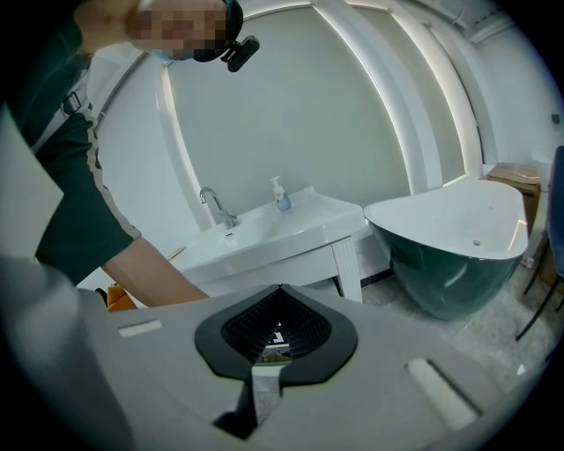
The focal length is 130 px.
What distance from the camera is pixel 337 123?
0.72 metres

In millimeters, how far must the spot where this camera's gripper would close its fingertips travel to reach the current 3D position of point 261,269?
204

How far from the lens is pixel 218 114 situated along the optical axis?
0.73 m

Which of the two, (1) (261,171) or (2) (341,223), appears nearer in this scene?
(2) (341,223)

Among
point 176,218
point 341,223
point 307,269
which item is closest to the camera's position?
point 341,223

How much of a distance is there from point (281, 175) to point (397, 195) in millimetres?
892

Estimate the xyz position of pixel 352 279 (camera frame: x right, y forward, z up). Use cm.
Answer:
(18.1, 30.5, -14.5)

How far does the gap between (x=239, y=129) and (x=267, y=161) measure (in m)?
0.30

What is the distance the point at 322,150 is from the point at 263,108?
480 millimetres

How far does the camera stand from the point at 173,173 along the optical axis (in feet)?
2.33

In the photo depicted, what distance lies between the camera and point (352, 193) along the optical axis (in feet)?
2.78

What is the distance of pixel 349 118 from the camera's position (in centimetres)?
69.8

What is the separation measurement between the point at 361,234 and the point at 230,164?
96.4 cm

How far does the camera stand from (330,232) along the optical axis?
0.871 ft

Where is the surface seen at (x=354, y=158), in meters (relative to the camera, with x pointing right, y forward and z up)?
(0.482, 0.778, 0.430)

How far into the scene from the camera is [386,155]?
0.75 m

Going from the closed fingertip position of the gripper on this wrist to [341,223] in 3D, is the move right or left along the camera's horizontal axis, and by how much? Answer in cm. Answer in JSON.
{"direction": "right", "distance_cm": 12.8}

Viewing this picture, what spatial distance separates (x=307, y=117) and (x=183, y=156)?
36.20 inches

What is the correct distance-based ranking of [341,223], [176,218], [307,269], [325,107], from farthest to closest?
[176,218]
[325,107]
[307,269]
[341,223]

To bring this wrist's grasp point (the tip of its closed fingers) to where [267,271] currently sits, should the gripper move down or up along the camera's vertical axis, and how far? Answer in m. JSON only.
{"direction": "down", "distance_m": 0.061}

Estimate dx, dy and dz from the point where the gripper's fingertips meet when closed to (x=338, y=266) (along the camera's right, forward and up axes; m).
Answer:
(0.141, 0.189, -0.050)

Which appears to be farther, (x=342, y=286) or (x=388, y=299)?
(x=388, y=299)

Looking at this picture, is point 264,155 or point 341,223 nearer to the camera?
point 341,223

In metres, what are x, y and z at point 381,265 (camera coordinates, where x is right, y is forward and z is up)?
(0.688, 0.785, -0.296)

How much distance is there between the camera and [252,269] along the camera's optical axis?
29.9 cm

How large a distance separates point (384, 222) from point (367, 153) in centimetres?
51.3

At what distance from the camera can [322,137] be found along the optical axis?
0.75m
